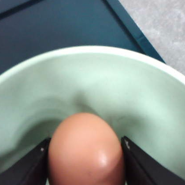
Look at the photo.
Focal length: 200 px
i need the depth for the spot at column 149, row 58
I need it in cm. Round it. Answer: 11 cm
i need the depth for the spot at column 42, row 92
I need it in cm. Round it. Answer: 12 cm
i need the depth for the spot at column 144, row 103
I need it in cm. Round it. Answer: 12 cm
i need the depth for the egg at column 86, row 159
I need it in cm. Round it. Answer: 10 cm
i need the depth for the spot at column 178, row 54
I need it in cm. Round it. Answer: 18 cm
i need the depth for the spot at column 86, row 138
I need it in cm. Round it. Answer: 10 cm
